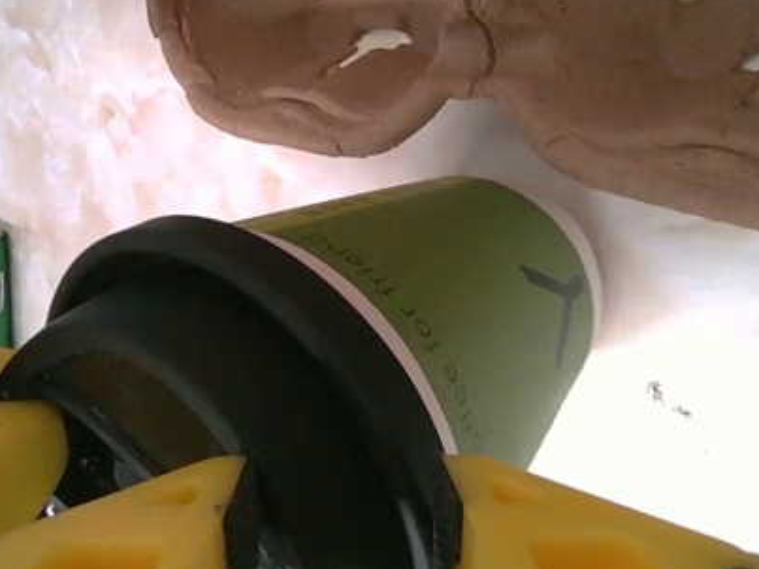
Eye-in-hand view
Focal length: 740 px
How far must I push the gripper forward so the fingertips line up with the dark-green cup at [466, 279], in cm? A rough figure will do.
Answer: 5cm
Please check if the fingers are aligned to the dark-green cup at [466, 279] within 1cm. Answer yes or no.
Answer: no
